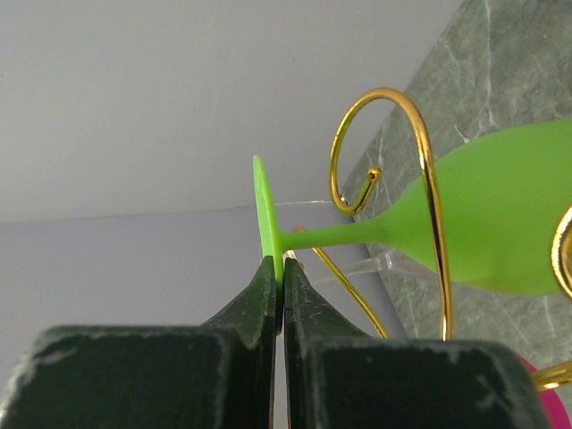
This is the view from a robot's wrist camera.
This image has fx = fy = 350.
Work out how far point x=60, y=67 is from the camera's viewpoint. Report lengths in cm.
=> Roughly 39.0 cm.
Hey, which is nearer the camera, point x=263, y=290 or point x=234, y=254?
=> Point x=263, y=290.
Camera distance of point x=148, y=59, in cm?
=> Roughly 41.1 cm.
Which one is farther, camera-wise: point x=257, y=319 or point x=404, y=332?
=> Point x=404, y=332.
